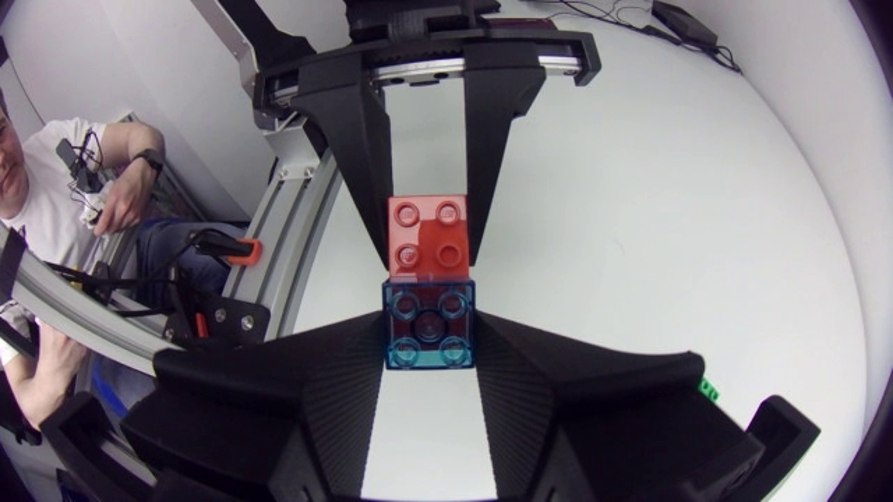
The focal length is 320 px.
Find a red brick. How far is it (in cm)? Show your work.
Location: (430, 236)
Opposite edges: (388, 238), (468, 238)
Size in pixels = 468 - 388 = 80 px
Real size ≈ 3.2 cm
Distance = focal length * real size / size in pixels = 320 * 3.2 / 80 = 12.8 cm
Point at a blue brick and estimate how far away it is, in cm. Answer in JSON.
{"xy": [429, 324], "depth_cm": 10.7}
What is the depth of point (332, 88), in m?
0.110
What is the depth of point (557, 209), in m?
0.311
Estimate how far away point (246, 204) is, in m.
1.299
